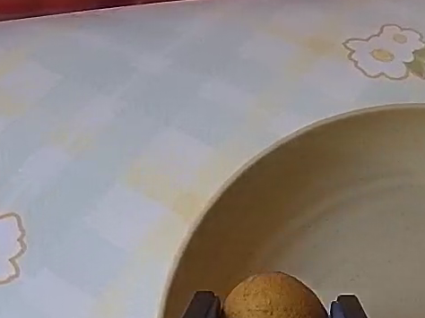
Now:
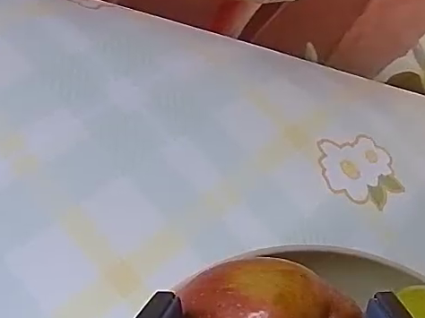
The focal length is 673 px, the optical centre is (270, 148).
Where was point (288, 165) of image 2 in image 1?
[316, 60]
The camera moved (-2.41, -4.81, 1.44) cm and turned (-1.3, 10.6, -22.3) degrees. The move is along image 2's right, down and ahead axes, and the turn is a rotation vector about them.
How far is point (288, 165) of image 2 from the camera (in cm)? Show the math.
Same point in image 1: (316, 60)
Lens distortion: small
With the camera's turn undone = (316, 60) rotated by (1.3, -10.6, 22.3) degrees = (227, 45)
Shift in y = 45 - 165 = -120 px
Pixels from centre = 45 - 148 = -103 px
Depth = (focal length · move down - pixels from centre · move ahead) / shift = (673 · (-4.81) - (-103) · 1.44) / (-120) = (-3237.13 - (-148.32)) / (-120) = -3088.81 / (-120) = 25.7 cm
